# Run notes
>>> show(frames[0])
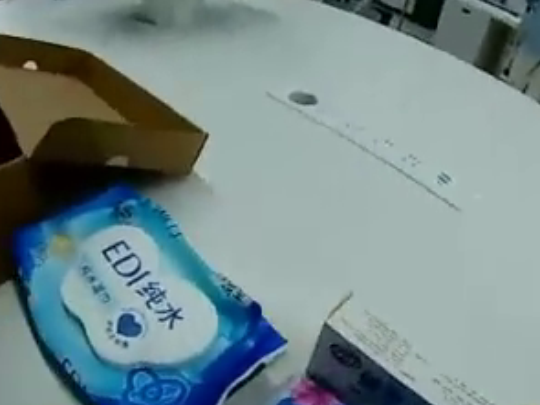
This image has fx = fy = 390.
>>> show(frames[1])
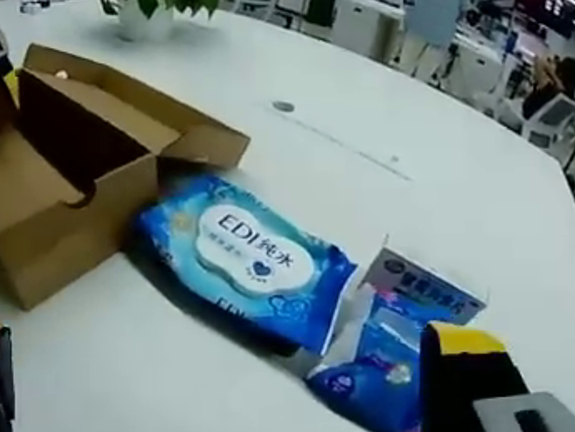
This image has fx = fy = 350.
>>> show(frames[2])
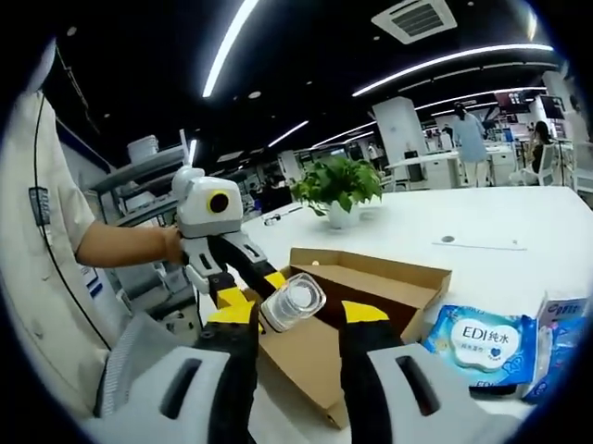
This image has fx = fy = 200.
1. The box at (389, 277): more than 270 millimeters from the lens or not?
yes
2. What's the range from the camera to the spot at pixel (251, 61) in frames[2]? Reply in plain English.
About 2006 millimeters.
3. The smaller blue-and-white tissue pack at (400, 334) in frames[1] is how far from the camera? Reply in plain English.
Roughly 239 millimeters from the viewpoint.
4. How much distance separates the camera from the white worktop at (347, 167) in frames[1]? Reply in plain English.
Roughly 497 millimeters.
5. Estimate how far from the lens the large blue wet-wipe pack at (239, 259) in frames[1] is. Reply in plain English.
The camera is 285 millimeters from the large blue wet-wipe pack at (239, 259) in frames[1].
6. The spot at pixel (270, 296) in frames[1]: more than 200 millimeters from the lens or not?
yes
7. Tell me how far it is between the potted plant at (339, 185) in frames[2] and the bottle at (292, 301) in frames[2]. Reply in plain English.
It's about 638 millimeters.
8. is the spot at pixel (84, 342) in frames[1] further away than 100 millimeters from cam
yes
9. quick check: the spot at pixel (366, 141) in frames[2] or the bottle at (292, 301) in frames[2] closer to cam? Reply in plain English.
Going with the bottle at (292, 301) in frames[2].
